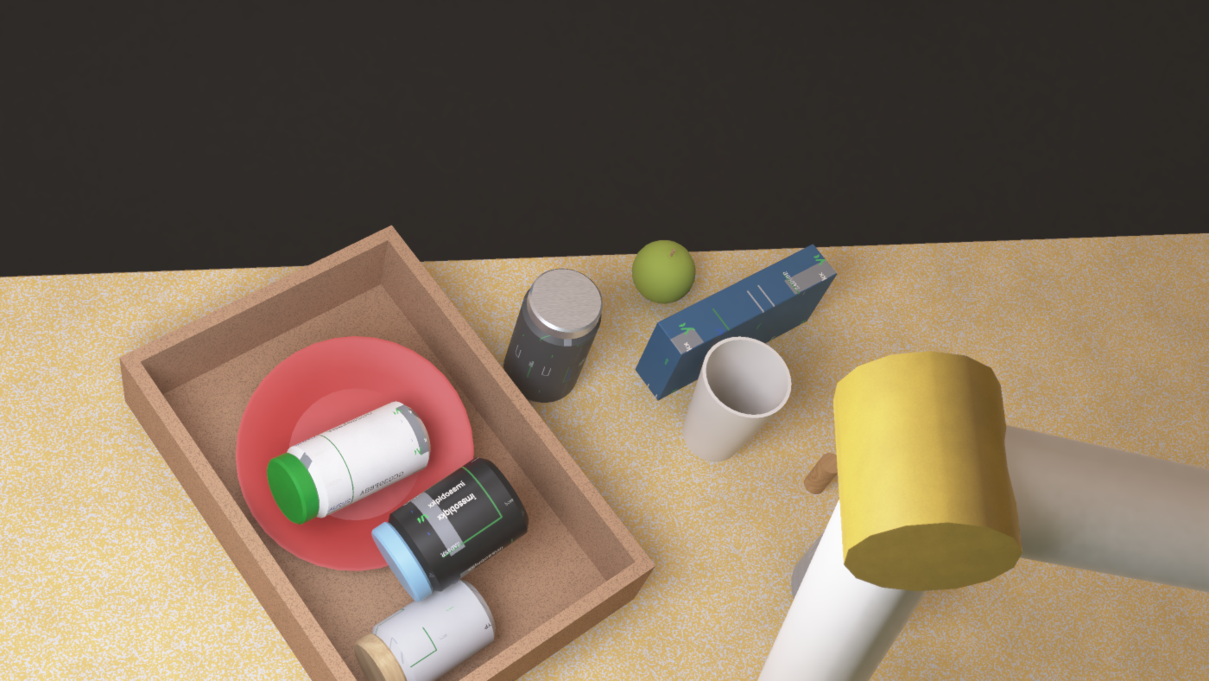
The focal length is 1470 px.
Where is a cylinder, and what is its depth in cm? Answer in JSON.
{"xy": [821, 474], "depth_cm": 130.2}
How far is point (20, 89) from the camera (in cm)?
212.4
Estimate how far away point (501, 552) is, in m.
1.235
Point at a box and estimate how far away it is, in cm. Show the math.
Location: (734, 315)
Edge pixels: (637, 372), (831, 268)
Apparent size = sqrt((831 - 637)^2 + (372 - 268)^2) = 220 px
Real size ≈ 20.4 cm
Depth = focal length * real size / apparent size = 1470 * 20.4 / 220 = 136.3 cm
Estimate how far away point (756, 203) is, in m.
2.311
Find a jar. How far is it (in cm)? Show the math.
Location: (553, 334)
Edge pixels: (516, 323), (590, 347)
Apparent size = sqrt((590 - 516)^2 + (347 - 323)^2) = 78 px
Real size ≈ 6.6 cm
Depth = focal length * real size / apparent size = 1470 * 6.6 / 78 = 124.4 cm
